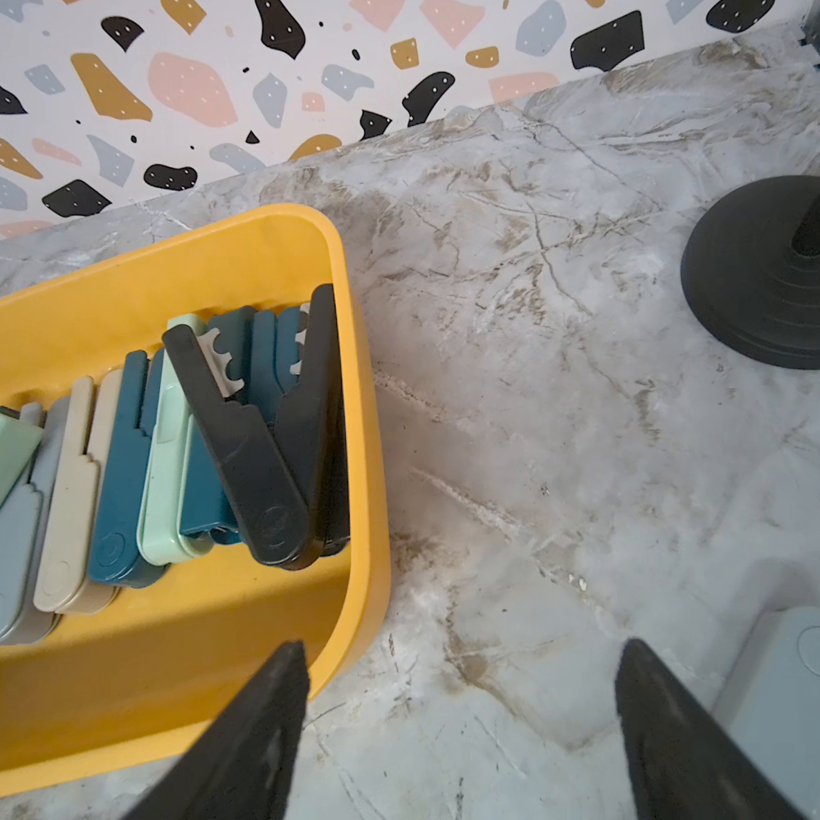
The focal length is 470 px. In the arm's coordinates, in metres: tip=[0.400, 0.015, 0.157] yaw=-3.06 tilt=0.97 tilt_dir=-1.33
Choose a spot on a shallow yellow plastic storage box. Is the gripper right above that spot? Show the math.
Shallow yellow plastic storage box: at (9, 720)
Where the gripper would land: (532, 666)
Gap right in the image: about -0.290 m
Gap up in the image: about -0.027 m
Image right, in the arm's axes = (cos(yaw), sin(yaw)) = (cos(-3.06), sin(-3.06)) = (-0.997, -0.082)
Image up, in the arm's axes = (-sin(yaw), cos(yaw)) = (0.082, -0.997)
Move = gap right * image right + gap up * image up = -0.290 * (-0.997, -0.082) + (-0.027) * (0.082, -0.997) = (0.287, 0.051) m
Target = tip + move = (0.400, 0.015) + (0.287, 0.051) = (0.687, 0.066) m
Distance to move = sqrt(0.287^2 + 0.051^2) = 0.291 m
Lined up (within 0.02 m)? 0.291 >= 0.02, so no
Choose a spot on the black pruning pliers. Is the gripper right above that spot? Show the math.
Black pruning pliers: at (272, 463)
Where the gripper would land: (532, 666)
Gap right in the image: about -0.112 m
Gap up in the image: about 0.078 m
Image right, in the arm's axes = (cos(yaw), sin(yaw)) = (cos(-3.06), sin(-3.06)) = (-0.997, -0.082)
Image up, in the arm's axes = (-sin(yaw), cos(yaw)) = (0.082, -0.997)
Move = gap right * image right + gap up * image up = -0.112 * (-0.997, -0.082) + 0.078 * (0.082, -0.997) = (0.118, -0.069) m
Target = tip + move = (0.400, 0.015) + (0.118, -0.069) = (0.518, -0.054) m
Distance to move = sqrt(0.118^2 + (-0.069)^2) = 0.137 m
Lined up (within 0.02 m)? 0.137 >= 0.02, so no
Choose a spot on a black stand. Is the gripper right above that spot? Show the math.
Black stand: at (802, 264)
Where the gripper would land: (532, 666)
Gap right in the image: about 0.155 m
Gap up in the image: about 0.175 m
Image right, in the arm's axes = (cos(yaw), sin(yaw)) = (cos(-3.06), sin(-3.06)) = (-0.997, -0.082)
Image up, in the arm's axes = (-sin(yaw), cos(yaw)) = (0.082, -0.997)
Move = gap right * image right + gap up * image up = 0.155 * (-0.997, -0.082) + 0.175 * (0.082, -0.997) = (-0.140, -0.187) m
Target = tip + move = (0.400, 0.015) + (-0.140, -0.187) = (0.260, -0.172) m
Distance to move = sqrt((-0.140)^2 + (-0.187)^2) = 0.234 m
Lined up (within 0.02 m)? 0.234 >= 0.02, so no
